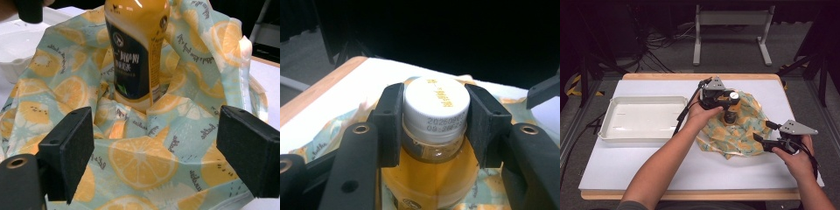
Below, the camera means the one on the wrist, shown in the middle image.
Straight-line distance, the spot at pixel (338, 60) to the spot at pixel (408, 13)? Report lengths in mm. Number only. 610
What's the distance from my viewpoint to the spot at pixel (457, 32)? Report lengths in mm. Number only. 1031
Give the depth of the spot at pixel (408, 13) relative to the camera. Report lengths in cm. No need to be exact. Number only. 110
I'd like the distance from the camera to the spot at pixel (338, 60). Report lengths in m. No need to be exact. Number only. 1.35
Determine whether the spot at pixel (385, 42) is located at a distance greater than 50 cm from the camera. Yes.
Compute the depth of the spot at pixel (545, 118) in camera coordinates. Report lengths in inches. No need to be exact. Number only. 13
